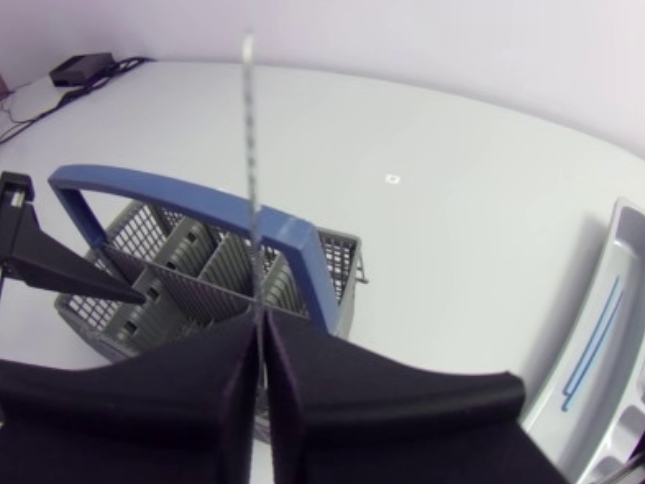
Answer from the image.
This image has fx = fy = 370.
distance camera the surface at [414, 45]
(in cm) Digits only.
59.6

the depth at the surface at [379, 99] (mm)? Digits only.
617

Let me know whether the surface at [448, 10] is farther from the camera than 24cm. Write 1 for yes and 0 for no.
1

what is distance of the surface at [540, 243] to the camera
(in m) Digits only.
0.402

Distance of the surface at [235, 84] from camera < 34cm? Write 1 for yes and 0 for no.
0

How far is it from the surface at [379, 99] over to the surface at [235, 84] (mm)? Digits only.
302

